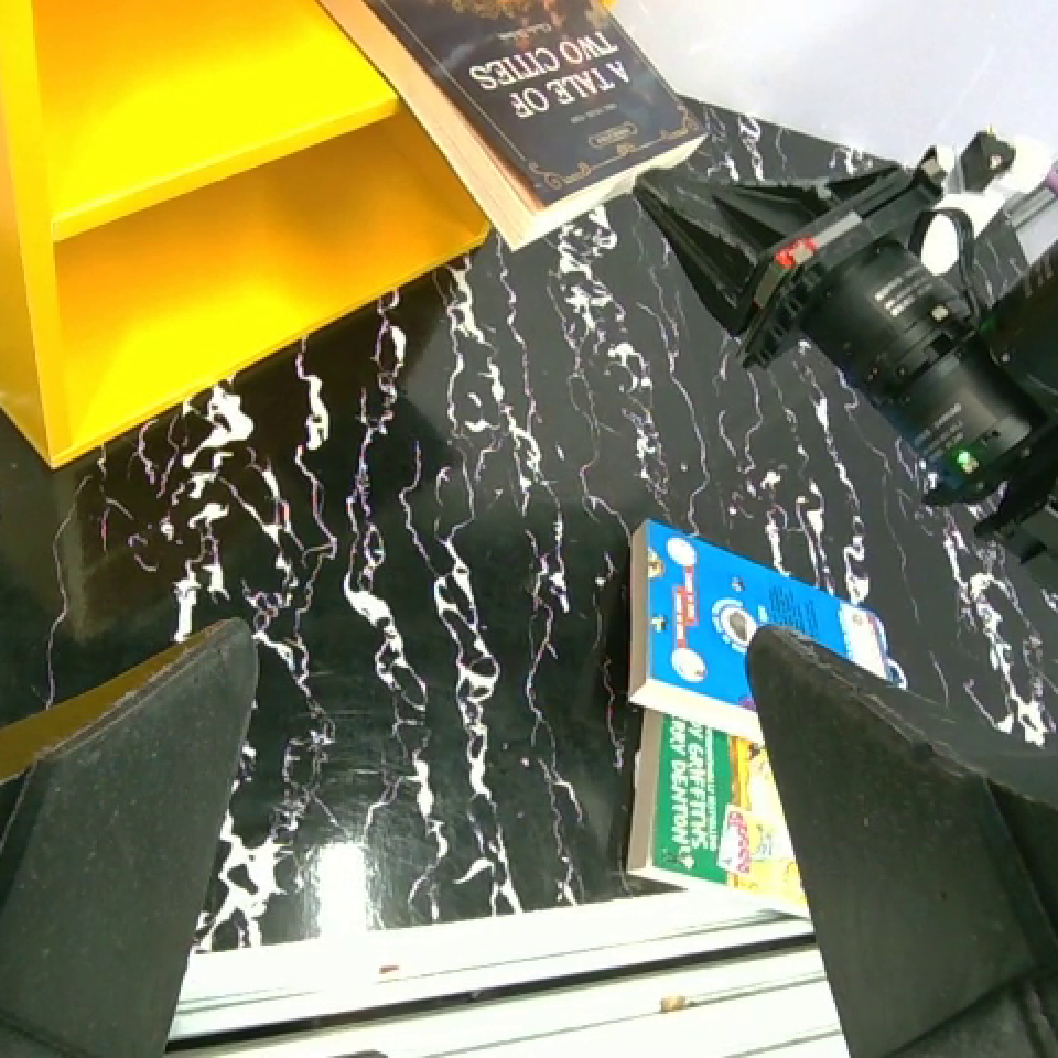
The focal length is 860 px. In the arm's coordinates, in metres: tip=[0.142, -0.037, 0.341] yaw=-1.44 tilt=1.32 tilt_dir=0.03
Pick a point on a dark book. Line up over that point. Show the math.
Dark book: at (534, 93)
Spot straight below the gripper: (257, 833)
Error right in the picture ≈ 0.055 m
Error up in the picture ≈ 0.314 m
Picture right, in the arm's axes = (cos(yaw), sin(yaw)) = (cos(-1.44), sin(-1.44)) = (0.130, -0.991)
Picture up, in the arm's axes = (-sin(yaw), cos(yaw)) = (0.991, 0.130)
Move = error right × picture right + error up × picture up = 0.055 × (0.130, -0.991) + 0.314 × (0.991, 0.130) = (0.318, -0.014) m
Goal = tip + move = (0.142, -0.037) + (0.318, -0.014) = (0.460, -0.051) m
Length of the move = √(0.318² + (-0.014)²) = 0.318 m
Lined up before moving (within 0.02 m)? 0.318 ≥ 0.02, so no
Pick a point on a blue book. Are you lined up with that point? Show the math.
Blue book: at (702, 600)
Spot straight below the gripper: (257, 833)
Error right in the picture ≈ 0.253 m
Error up in the picture ≈ 0.153 m
Picture right, in the arm's axes = (cos(yaw), sin(yaw)) = (cos(-1.44), sin(-1.44)) = (0.130, -0.991)
Picture up, in the arm's axes = (-sin(yaw), cos(yaw)) = (0.991, 0.130)
Move = error right × picture right + error up × picture up = 0.253 × (0.130, -0.991) + 0.153 × (0.991, 0.130) = (0.185, -0.231) m
Goal = tip + move = (0.142, -0.037) + (0.185, -0.231) = (0.327, -0.268) m
Length of the move = √(0.185² + (-0.231)²) = 0.296 m
Lined up (within 0.02 m)? 0.296 ≥ 0.02, so no
